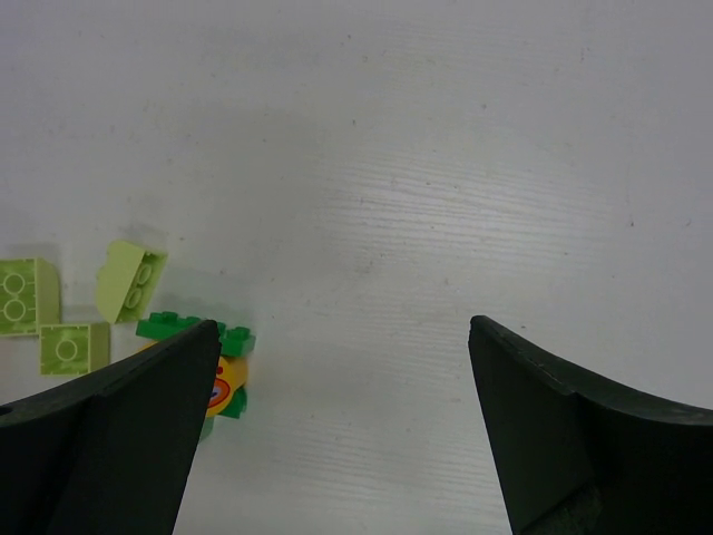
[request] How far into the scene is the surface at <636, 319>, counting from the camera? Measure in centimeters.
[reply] From the viewpoint of this photo, the surface at <636, 319> is 28.2 cm away.
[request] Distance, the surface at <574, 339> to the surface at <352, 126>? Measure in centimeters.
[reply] In the real scene, the surface at <574, 339> and the surface at <352, 126> are separated by 19.9 cm, point to point.
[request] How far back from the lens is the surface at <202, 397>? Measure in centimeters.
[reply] The estimated depth of the surface at <202, 397> from the camera is 13.3 cm.
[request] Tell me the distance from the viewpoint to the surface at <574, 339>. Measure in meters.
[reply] The z-distance from the camera to the surface at <574, 339> is 0.282 m.
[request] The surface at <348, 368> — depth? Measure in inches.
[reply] In camera coordinates, the surface at <348, 368> has a depth of 11.1 in.
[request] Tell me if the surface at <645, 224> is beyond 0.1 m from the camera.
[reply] Yes
